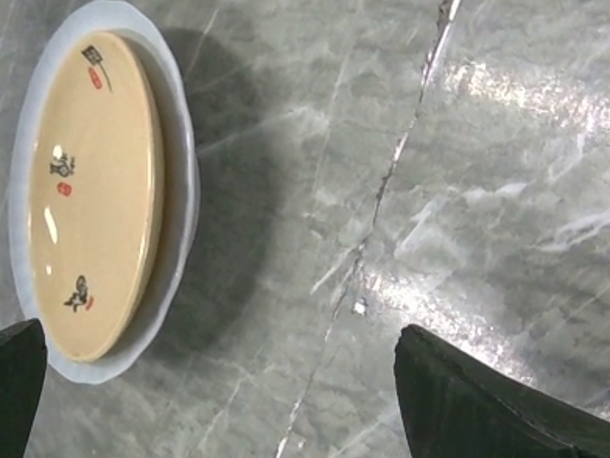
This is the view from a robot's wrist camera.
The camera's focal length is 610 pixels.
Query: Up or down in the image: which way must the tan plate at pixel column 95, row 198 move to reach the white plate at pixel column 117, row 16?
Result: Up.
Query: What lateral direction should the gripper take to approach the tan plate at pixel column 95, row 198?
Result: Left.
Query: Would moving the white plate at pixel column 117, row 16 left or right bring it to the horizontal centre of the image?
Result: Right.
